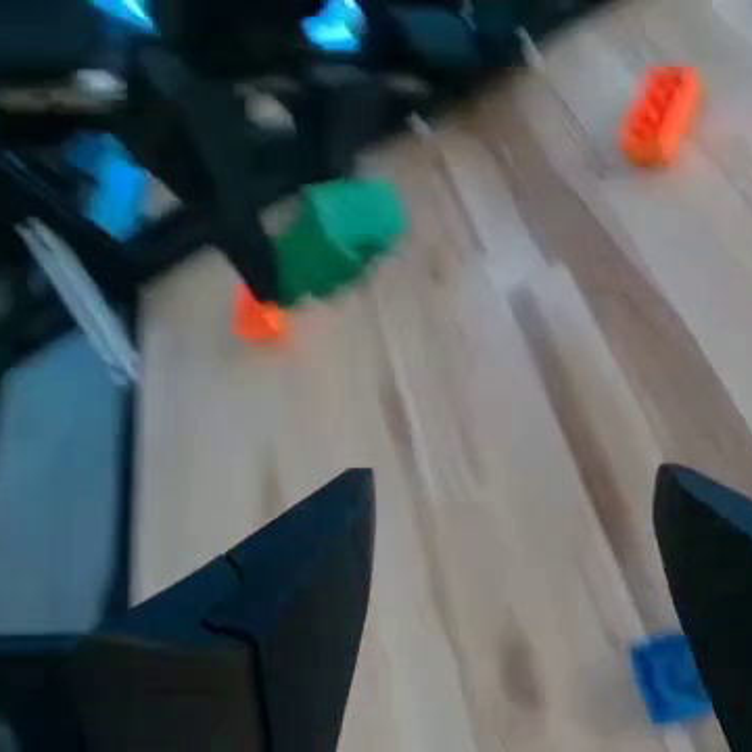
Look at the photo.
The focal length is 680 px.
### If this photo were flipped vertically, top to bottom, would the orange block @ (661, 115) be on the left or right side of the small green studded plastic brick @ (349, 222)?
right

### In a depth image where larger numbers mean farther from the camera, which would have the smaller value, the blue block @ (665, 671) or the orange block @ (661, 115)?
the blue block

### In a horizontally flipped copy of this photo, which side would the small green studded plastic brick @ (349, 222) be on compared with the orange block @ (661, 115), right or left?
right

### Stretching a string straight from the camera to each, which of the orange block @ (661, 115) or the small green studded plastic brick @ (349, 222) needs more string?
the orange block

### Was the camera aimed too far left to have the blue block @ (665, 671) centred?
yes

